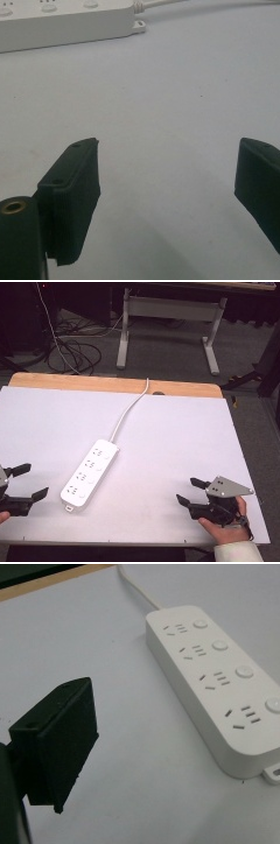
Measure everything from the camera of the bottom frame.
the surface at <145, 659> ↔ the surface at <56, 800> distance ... 22 cm
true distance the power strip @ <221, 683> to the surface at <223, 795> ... 9 cm
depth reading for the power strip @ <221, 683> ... 20 cm
